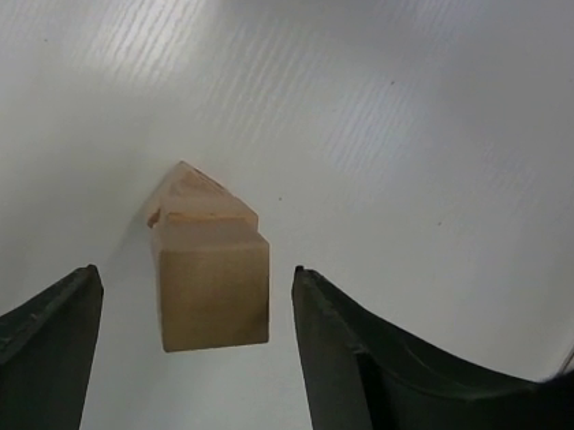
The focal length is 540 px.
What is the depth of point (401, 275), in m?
0.320
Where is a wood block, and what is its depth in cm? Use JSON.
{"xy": [211, 264], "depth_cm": 13.6}
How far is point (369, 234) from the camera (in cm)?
31.1
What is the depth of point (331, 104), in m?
0.290
